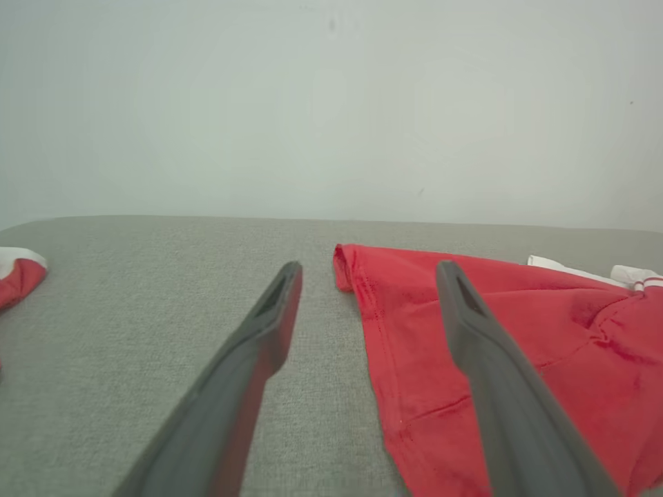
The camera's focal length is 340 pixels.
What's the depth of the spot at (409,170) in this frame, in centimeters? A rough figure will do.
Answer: 61 cm.
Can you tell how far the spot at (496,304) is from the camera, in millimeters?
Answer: 222 mm.
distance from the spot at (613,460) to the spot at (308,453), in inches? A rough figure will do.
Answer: 6 in.
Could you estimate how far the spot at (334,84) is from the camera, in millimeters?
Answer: 542 mm.
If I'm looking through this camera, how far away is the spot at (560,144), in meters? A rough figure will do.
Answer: 0.60 m.
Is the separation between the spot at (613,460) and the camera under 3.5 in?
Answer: No.
